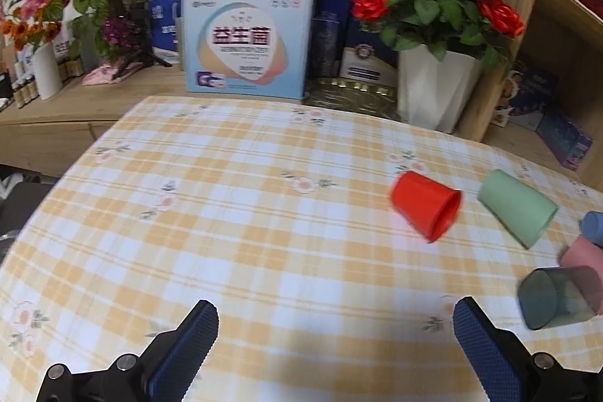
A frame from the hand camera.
Prompt: How far do you reckon the green cup at column 516, row 207 is from the potted rose plant at column 436, row 44?
Response: 10.6 inches

Prompt: What's the actual width across the red cup at column 424, row 204?
Response: 2.2 inches

Prompt: What's the range from the camera to the green cup at column 516, row 207?
Response: 12.7 inches

Prompt: Estimate how far from the lens the checked tablecloth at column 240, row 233 is.
Response: 11.4 inches

Prompt: Distance of the white box from the lens?
Response: 19.6 inches

Prompt: Is the potted rose plant nearer to the camera than the red cup at column 424, row 204, or the other way round?
Response: the red cup

